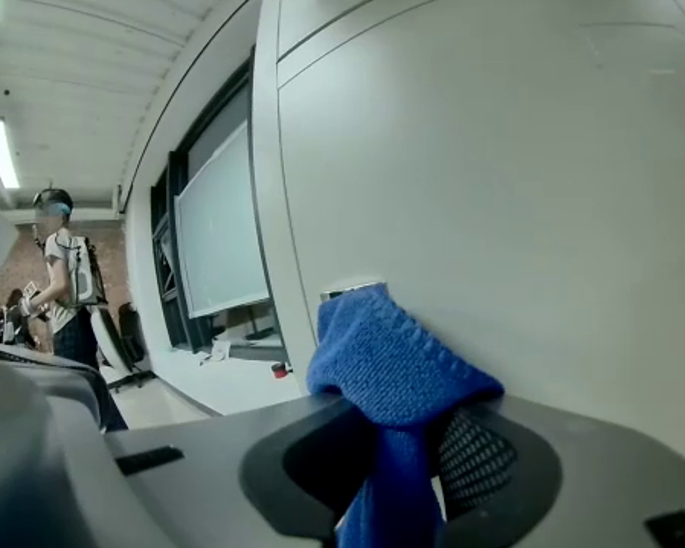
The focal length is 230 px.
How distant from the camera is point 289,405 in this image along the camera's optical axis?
0.275 feet

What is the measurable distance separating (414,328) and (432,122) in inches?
3.49

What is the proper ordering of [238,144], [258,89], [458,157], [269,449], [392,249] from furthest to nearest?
1. [238,144]
2. [258,89]
3. [392,249]
4. [458,157]
5. [269,449]

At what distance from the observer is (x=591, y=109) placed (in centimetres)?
4.4

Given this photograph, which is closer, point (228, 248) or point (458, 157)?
point (458, 157)

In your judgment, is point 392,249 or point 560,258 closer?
point 560,258

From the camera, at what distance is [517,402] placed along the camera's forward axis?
6.4 centimetres

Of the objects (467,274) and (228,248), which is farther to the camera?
(228,248)

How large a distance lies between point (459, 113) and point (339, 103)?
0.226ft

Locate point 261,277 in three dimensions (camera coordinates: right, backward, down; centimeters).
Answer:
(-51.9, -149.9, 1.9)

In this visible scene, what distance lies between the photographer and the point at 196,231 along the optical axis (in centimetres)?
211.6

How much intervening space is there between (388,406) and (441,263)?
0.204 ft

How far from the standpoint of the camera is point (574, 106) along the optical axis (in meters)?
0.049

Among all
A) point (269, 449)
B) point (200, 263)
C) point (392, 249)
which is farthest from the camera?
point (200, 263)

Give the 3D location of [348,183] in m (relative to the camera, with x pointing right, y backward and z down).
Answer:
(0.002, -0.116, -0.046)

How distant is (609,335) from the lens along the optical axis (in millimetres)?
51

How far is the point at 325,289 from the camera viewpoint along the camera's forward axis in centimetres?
13.3

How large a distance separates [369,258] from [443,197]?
45 millimetres

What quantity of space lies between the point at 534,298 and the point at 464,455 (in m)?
0.066

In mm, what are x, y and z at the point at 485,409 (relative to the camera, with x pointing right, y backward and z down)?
(48, -64, 49)

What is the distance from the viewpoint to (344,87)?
0.367 feet

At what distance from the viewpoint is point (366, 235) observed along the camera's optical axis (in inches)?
4.43
